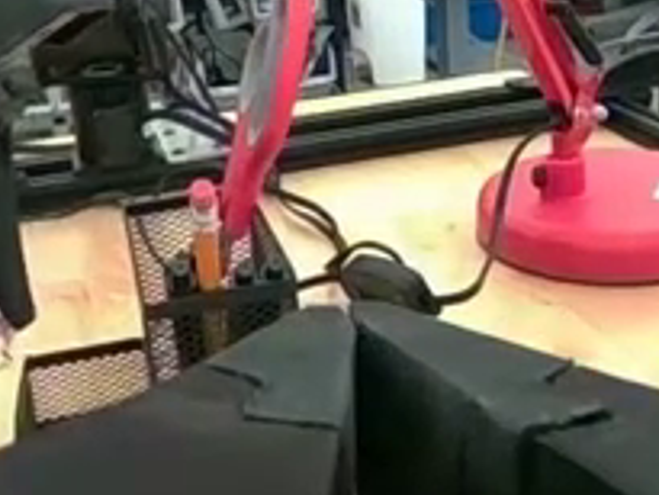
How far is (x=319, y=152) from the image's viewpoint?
0.747 m

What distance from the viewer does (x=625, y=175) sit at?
0.607m

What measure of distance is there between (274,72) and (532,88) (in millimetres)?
482

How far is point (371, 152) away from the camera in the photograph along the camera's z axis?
2.480 ft

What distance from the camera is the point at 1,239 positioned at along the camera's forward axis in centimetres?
34.8

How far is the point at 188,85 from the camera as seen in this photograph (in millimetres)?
763

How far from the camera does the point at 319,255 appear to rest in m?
0.603

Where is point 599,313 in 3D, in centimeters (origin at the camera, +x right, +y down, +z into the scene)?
(12.8, 3.0, 51.7)

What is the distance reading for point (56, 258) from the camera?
0.627m

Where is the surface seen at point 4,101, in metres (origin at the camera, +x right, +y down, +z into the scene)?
(-0.113, -0.051, 0.348)

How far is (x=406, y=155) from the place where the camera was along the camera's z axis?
752 mm

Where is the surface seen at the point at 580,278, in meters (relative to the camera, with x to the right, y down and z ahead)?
(0.127, 0.014, 0.549)

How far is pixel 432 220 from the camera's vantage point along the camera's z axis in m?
0.642
